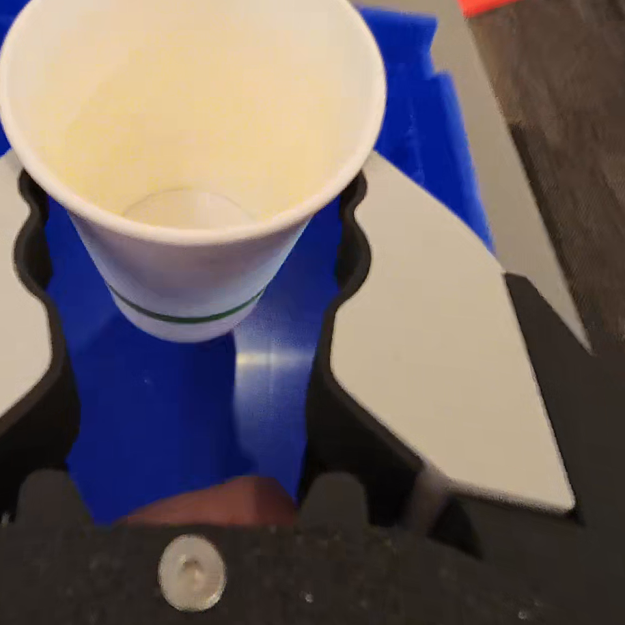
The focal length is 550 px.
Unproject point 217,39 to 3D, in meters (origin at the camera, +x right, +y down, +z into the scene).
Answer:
(-0.025, -0.075, 0.136)

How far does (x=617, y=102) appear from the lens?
1.52 metres

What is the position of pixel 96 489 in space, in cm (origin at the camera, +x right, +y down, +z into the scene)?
(-8.9, 6.8, 22.9)

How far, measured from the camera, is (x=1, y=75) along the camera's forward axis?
0.307 ft

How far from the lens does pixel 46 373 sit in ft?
0.23

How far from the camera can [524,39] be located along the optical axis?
1.56 metres

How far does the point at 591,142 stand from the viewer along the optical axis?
1.44 m

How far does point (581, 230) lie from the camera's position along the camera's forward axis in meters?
1.32

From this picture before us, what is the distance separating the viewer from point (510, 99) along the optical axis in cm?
144.3

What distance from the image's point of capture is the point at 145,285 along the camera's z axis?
5.07 inches

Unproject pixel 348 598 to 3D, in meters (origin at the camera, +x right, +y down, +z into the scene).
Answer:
(0.002, 0.023, 0.056)

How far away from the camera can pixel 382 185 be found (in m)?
0.11
